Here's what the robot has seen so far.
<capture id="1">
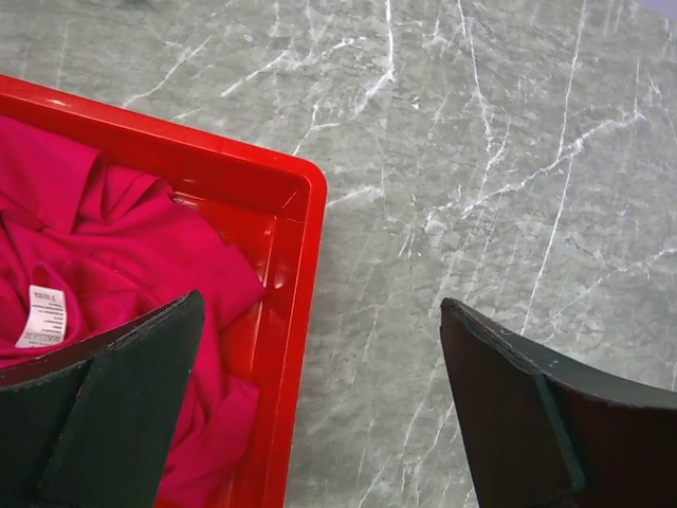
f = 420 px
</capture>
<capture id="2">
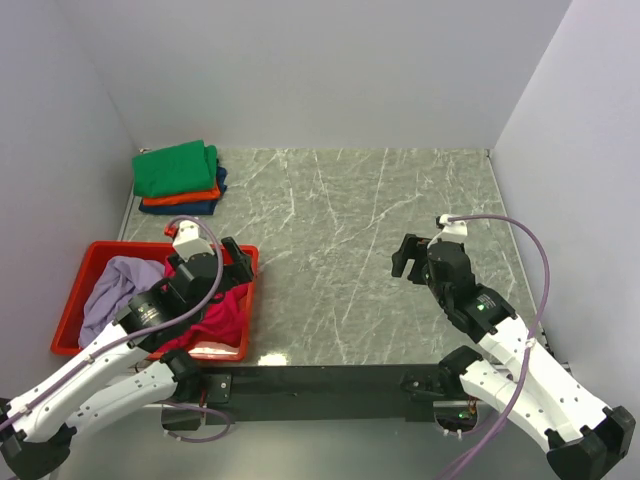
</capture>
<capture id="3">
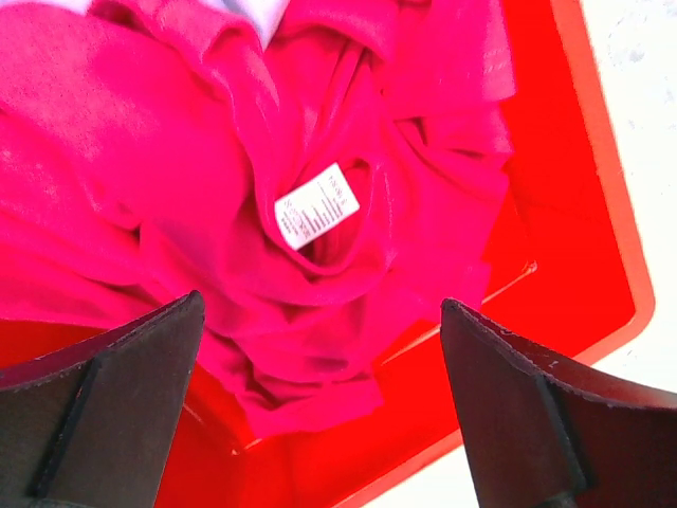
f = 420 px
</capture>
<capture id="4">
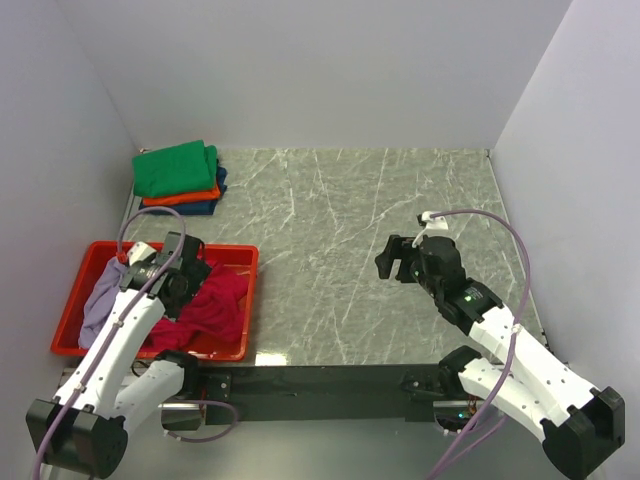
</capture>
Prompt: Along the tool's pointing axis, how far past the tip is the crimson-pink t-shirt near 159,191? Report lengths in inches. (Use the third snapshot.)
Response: 1.0

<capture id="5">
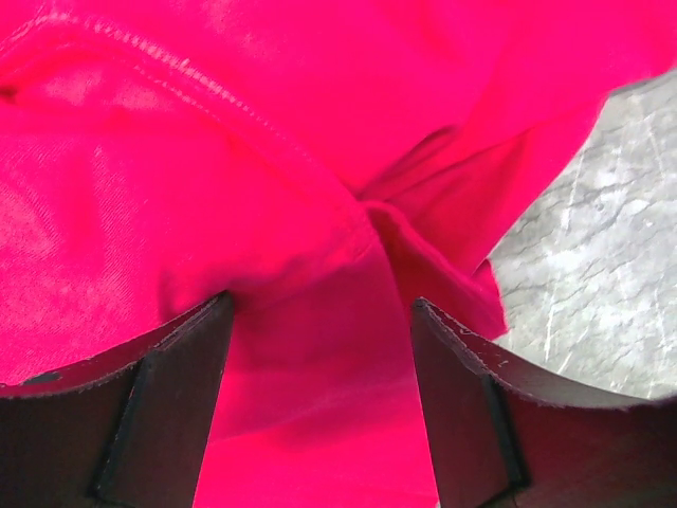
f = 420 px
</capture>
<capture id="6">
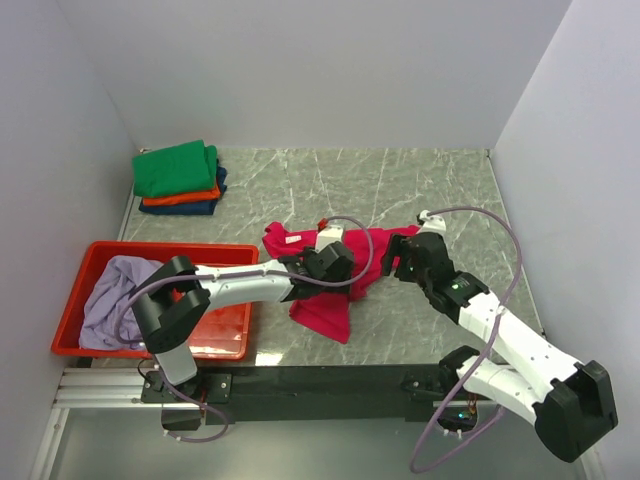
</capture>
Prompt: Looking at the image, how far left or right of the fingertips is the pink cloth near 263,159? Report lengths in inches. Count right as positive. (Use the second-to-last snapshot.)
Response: -0.8

